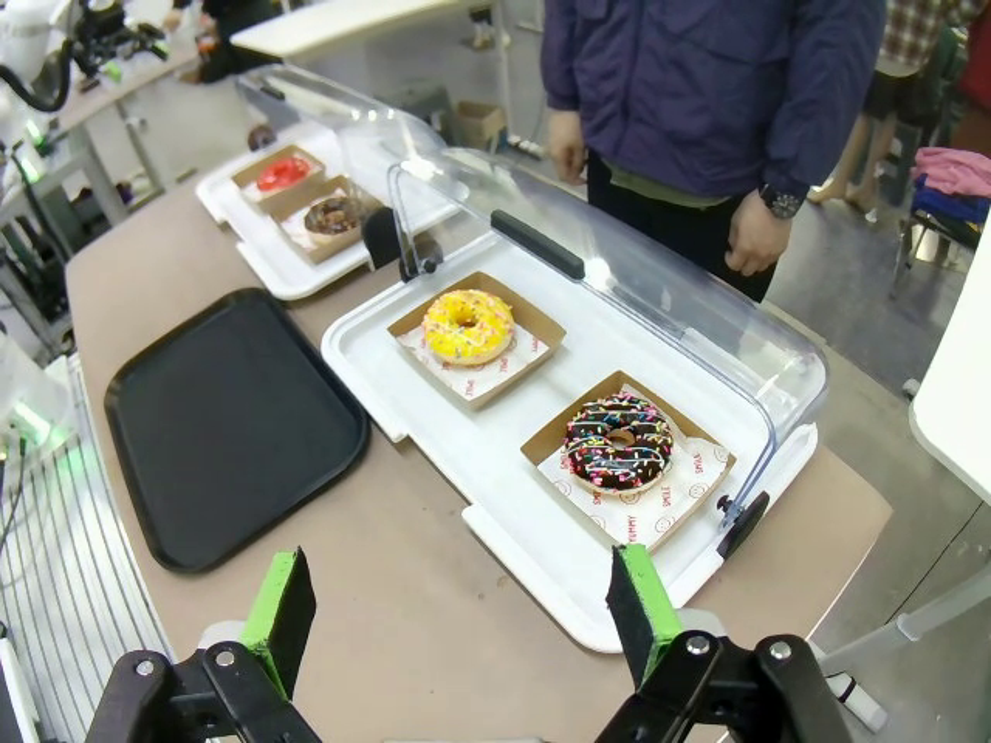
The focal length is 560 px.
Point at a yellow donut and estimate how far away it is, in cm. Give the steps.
Pixel: (469, 324)
Edge pixels: (423, 327), (513, 327)
Apparent size = 513 − 423 = 90 px
Actual size ≈ 9.1 cm
Distance = focal length × actual size / apparent size = 560 × 9.1 / 90 = 56.6 cm
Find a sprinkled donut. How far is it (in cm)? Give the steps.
Pixel: (617, 441)
Edge pixels: (565, 443), (672, 443)
Apparent size = 672 − 565 = 107 px
Actual size ≈ 9.1 cm
Distance = focal length × actual size / apparent size = 560 × 9.1 / 107 = 47.6 cm
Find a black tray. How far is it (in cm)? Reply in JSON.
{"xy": [236, 424], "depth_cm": 56.4}
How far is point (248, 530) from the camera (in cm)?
49.1
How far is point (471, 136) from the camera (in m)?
2.22
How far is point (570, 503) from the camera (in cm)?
46.3
